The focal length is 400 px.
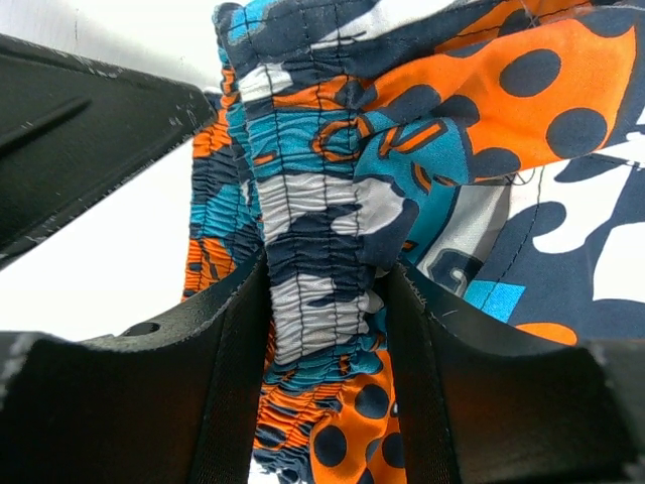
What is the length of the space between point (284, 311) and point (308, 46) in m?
0.08

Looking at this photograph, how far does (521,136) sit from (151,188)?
0.15 m

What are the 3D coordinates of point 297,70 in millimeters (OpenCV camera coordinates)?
(-9, -50, 117)

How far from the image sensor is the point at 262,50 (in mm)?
116

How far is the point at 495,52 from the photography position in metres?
0.12

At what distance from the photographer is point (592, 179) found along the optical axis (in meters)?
0.14

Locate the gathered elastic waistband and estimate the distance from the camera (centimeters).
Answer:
[311, 231], 12.7 centimeters

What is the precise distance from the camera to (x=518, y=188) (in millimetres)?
143

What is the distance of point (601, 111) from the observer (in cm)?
12.4

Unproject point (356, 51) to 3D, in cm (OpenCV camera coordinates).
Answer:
(0.8, -5.5, 11.8)

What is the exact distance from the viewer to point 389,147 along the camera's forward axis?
0.12 m

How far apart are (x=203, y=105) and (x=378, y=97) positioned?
0.06 m

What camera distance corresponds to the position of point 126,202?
0.17 meters

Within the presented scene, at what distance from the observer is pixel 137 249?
17.7 centimetres
